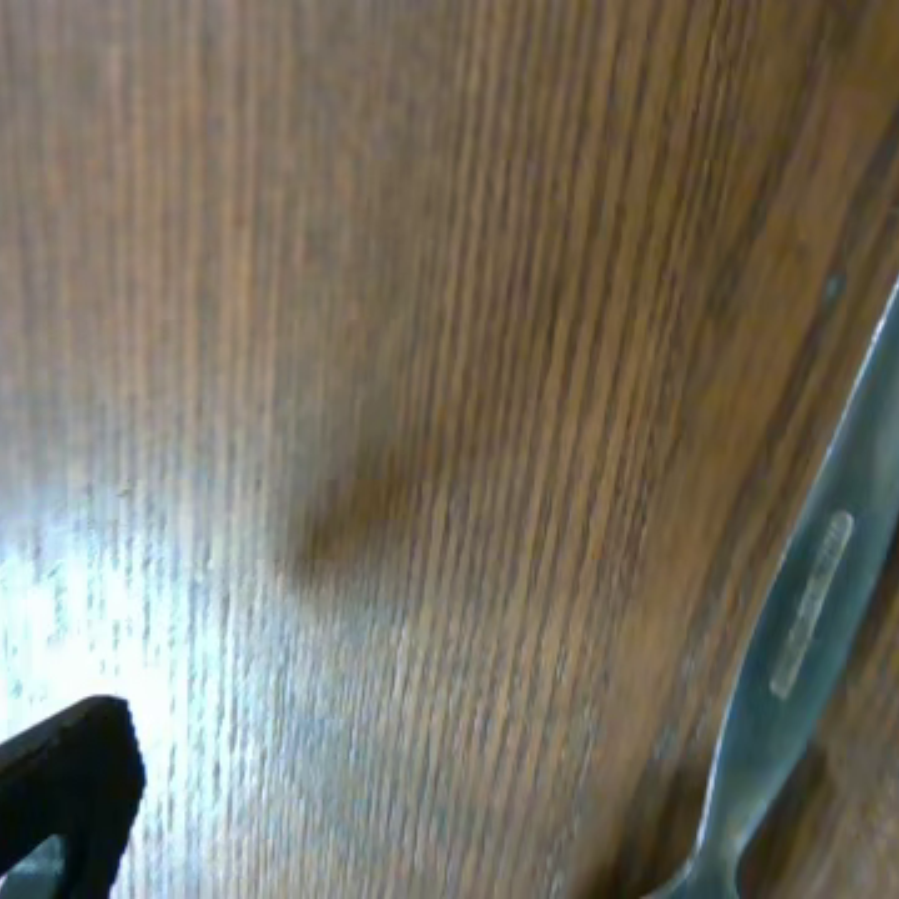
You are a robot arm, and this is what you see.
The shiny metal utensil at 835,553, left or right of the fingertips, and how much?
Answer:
1.4 inches right, more or less.
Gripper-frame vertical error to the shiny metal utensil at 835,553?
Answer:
You need 0.8 inches up.
